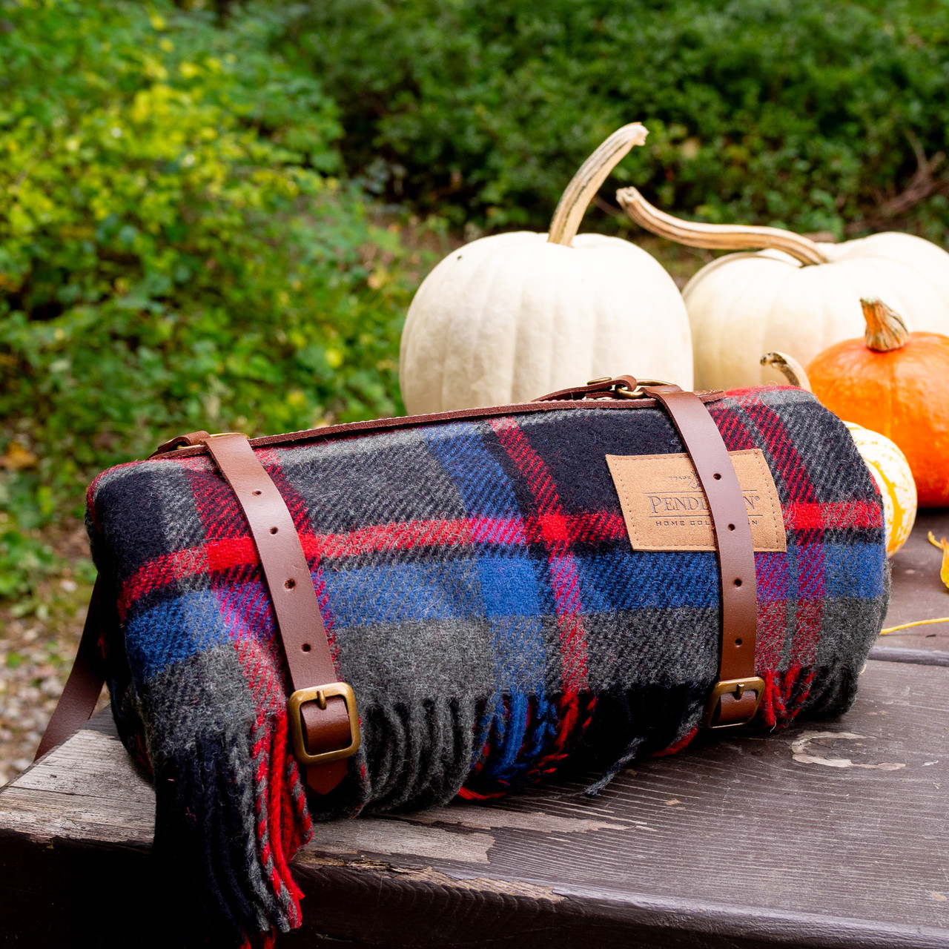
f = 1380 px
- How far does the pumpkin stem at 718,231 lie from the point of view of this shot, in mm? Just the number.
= 1087
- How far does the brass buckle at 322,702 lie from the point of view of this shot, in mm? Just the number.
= 580
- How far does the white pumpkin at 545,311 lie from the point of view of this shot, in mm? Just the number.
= 979
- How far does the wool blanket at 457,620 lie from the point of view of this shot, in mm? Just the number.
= 611
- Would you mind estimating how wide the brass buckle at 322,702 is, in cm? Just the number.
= 3.0
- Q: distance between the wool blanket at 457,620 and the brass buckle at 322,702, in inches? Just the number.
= 2.8
